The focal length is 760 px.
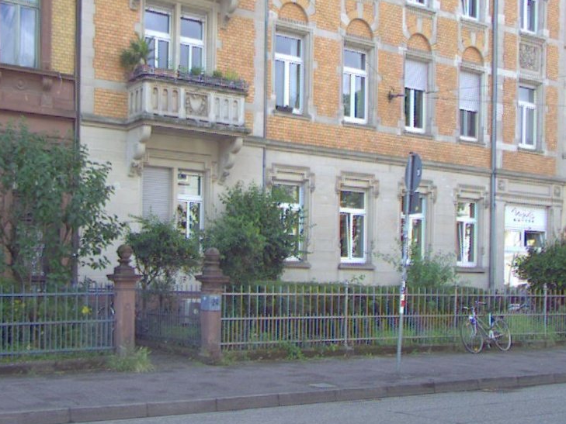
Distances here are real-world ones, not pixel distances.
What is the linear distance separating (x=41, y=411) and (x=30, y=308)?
4192 millimetres

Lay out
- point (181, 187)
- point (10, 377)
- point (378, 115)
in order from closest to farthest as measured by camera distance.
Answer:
point (10, 377)
point (181, 187)
point (378, 115)

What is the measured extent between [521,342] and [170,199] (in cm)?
881

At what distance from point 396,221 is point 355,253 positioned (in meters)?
1.81

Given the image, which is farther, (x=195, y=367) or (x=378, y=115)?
(x=378, y=115)

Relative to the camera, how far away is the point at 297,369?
11.8 m

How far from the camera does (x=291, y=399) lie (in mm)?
10137

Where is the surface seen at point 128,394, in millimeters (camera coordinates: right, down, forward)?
(-1910, 2170, 9182)

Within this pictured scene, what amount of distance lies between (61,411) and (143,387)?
1.55 meters

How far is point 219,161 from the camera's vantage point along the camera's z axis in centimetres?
1992

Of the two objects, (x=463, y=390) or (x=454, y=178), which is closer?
(x=463, y=390)

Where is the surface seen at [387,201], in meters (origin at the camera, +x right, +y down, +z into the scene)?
(3.08, -0.29, 23.92)

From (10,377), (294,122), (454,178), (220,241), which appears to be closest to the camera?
(10,377)

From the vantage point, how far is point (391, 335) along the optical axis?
652 inches

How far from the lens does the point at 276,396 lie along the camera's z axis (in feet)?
33.8

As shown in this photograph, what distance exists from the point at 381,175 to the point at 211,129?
685 cm

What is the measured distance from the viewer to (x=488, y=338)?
17.1 meters

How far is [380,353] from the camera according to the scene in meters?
14.2

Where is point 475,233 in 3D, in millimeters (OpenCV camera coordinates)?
(6313, 748, 26557)

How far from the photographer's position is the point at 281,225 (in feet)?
71.4

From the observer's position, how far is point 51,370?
1058cm

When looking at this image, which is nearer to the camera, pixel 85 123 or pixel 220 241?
pixel 220 241

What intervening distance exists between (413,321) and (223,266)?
4.84m
